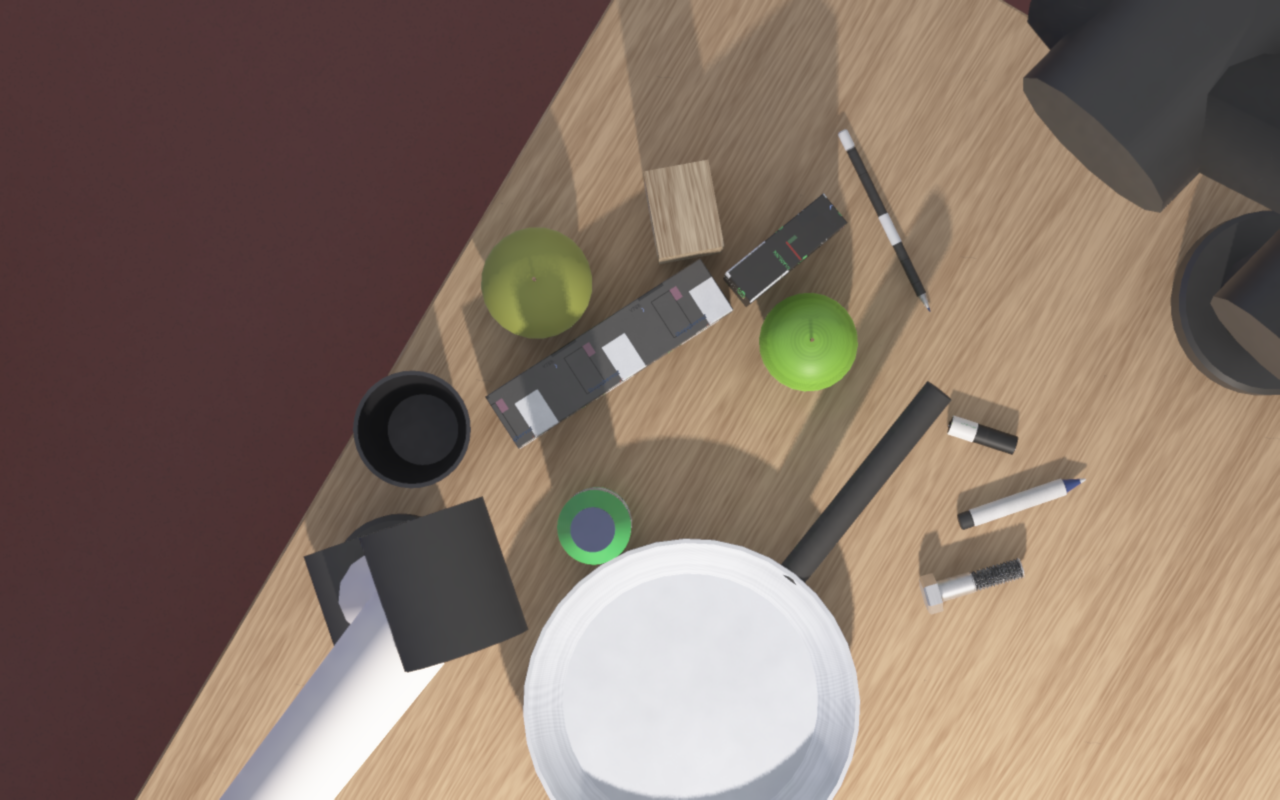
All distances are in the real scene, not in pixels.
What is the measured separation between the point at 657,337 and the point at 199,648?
837mm

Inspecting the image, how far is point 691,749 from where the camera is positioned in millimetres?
1729

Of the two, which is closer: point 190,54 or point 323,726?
point 323,726

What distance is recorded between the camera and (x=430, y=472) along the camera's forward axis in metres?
1.689

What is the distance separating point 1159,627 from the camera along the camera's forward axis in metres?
1.734

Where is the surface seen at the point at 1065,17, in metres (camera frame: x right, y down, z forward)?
(0.224, -0.202, 1.250)

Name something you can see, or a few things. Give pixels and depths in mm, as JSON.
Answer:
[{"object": "pen", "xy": [884, 217], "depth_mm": 1731}, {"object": "cup", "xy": [412, 429], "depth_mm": 1733}]

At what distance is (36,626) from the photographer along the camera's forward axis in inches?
92.31

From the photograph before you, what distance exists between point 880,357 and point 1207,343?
9.22 inches

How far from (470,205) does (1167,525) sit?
34.47 inches

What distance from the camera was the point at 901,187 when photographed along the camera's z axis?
1739mm

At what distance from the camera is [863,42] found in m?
1.741

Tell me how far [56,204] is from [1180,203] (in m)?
1.152

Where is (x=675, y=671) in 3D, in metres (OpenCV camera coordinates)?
(0.026, 0.198, 1.730)

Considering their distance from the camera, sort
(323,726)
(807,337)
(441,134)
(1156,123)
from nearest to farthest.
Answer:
(1156,123) → (323,726) → (807,337) → (441,134)

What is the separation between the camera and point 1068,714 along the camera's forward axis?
1734 mm

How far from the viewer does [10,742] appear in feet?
7.687

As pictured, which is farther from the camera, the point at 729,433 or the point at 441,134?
the point at 441,134
